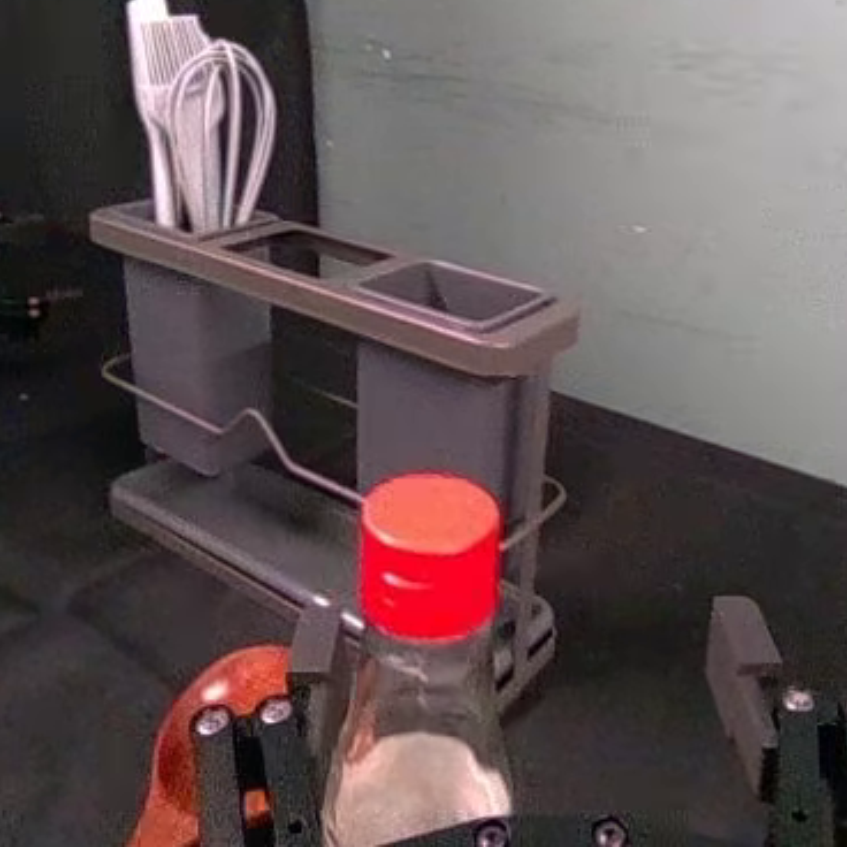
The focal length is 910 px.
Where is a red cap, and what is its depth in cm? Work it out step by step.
Pixel: (429, 525)
Edges: (431, 475), (431, 638)
Size in pixels = 638 - 475 = 163 px
Actual size: about 3.4 cm
Distance = focal length * actual size / size in pixels = 910 * 3.4 / 163 = 19.0 cm
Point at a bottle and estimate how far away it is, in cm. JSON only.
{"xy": [417, 767], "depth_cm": 18.4}
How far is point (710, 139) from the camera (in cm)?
82.0
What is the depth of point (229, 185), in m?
0.419
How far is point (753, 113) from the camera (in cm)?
79.2
